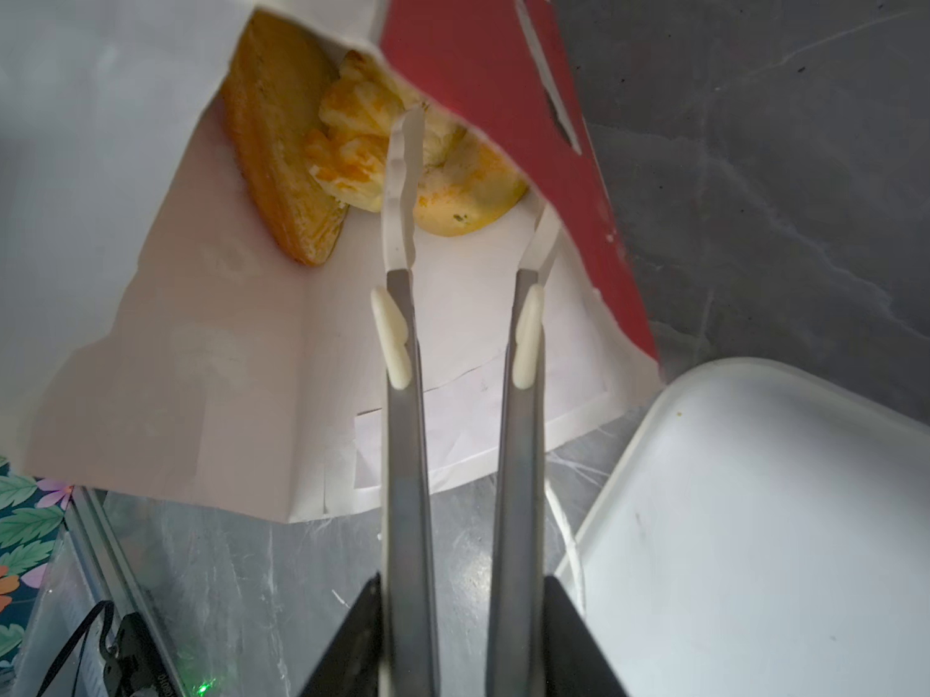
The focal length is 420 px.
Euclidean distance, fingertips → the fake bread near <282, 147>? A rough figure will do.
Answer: about 10 inches
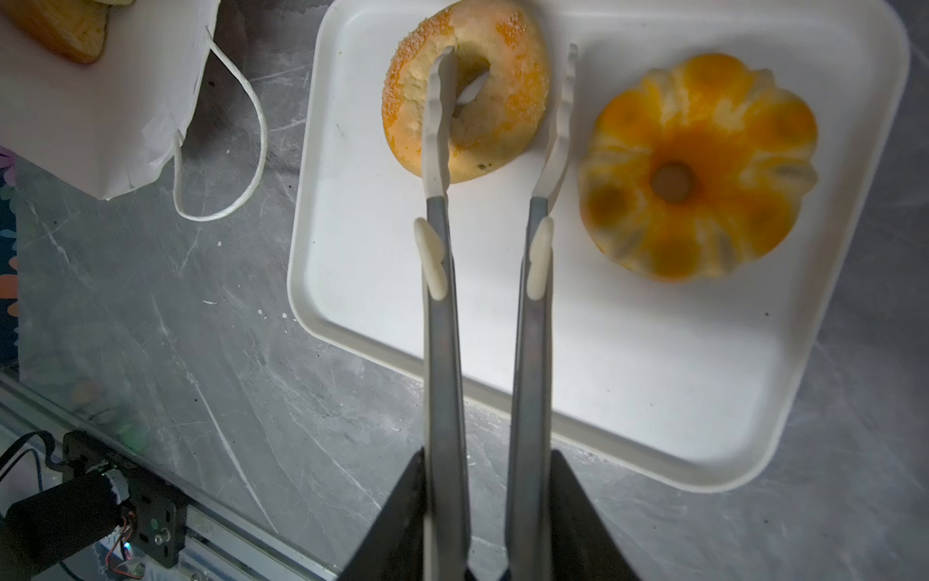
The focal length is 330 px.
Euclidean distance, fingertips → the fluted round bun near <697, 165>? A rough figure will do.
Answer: about 6 inches
